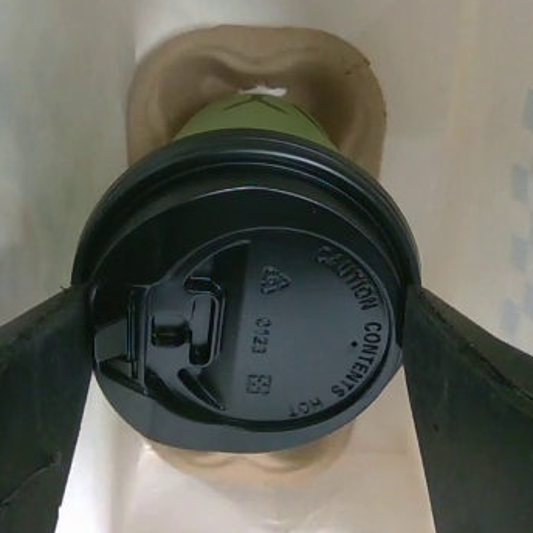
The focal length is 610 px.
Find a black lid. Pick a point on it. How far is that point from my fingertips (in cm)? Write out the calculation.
Where the fingertips would meet: pixel (246, 298), depth ~ 14.9 cm
Black lid: pixel (248, 264), depth ~ 13.4 cm
Forward = object depth - fingertip depth = 13.4 - 14.9 = -1.5 cm
Right of the fingertips ~ 0.1 cm
Down from the fingertips ~ -0.9 cm
Total distance = sqrt(forward**2 + right**2 + down**2) = sqrt((-1.5)**2 + 0.1**2 + (-0.9)**2) = 1.8 cm
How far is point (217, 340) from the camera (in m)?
0.14
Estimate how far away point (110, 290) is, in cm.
13.4
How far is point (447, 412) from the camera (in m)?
0.11
